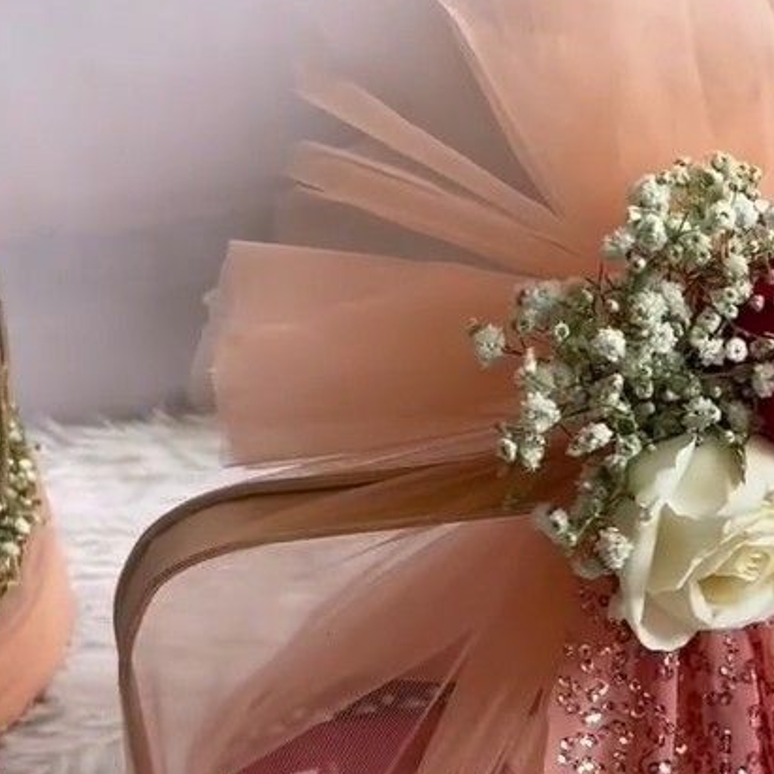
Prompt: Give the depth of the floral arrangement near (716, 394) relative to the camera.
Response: 68.0 cm

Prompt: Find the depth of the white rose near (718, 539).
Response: 66.6 cm

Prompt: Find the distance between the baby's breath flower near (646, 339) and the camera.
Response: 66.3 cm

